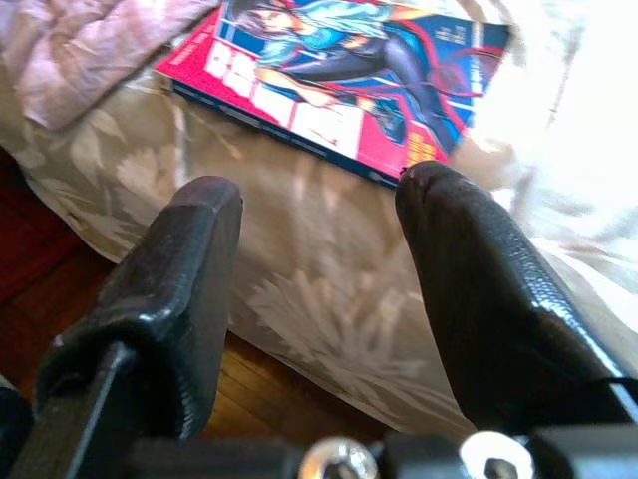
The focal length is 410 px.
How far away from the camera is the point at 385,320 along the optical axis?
0.241 meters

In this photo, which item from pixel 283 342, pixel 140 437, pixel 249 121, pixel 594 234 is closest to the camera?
pixel 140 437

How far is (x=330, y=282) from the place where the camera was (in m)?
0.251

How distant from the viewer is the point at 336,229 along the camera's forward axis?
249 millimetres

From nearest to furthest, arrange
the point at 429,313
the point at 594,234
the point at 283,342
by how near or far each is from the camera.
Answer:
the point at 429,313 < the point at 594,234 < the point at 283,342

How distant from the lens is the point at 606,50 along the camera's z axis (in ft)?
0.995

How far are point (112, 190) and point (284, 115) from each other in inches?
6.13

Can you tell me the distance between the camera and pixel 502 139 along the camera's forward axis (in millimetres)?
236

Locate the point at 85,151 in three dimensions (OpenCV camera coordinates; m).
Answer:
(-0.181, -0.066, 0.308)

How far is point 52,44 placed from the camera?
295 mm

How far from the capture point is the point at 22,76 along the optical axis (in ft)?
0.962

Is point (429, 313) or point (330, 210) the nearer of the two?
point (429, 313)

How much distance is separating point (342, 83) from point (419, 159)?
3.20 inches

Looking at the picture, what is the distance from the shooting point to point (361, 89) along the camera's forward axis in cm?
27.3

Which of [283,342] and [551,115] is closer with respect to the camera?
[551,115]

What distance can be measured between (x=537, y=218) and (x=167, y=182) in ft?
0.798

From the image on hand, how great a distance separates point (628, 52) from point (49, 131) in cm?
44.3

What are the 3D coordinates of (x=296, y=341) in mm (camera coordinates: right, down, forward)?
(-18, 84, 319)

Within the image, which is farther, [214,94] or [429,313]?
[214,94]

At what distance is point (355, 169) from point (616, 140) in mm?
176

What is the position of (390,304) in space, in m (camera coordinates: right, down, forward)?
(0.042, 0.041, 0.239)

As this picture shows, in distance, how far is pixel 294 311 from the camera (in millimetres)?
281

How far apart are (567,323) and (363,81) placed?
24.9 cm
